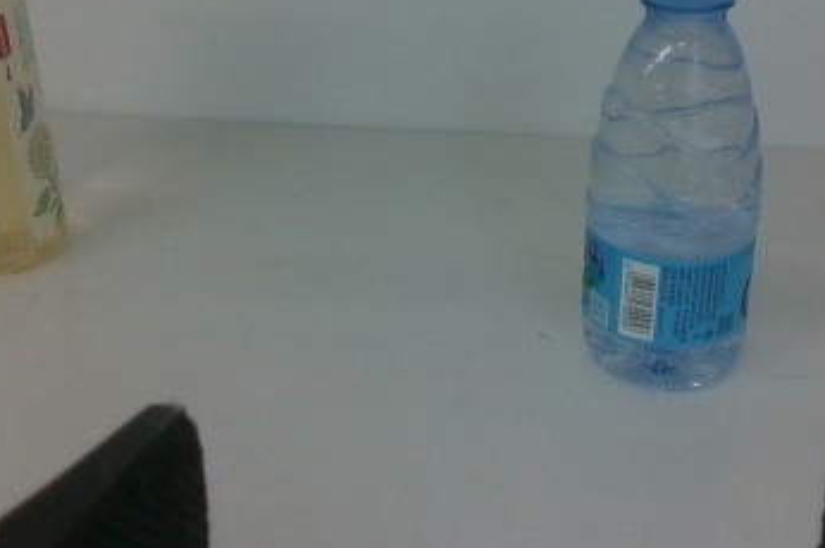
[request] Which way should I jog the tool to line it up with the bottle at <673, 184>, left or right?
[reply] Right.
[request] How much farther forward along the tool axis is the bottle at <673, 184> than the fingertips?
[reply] 26.1 centimetres.
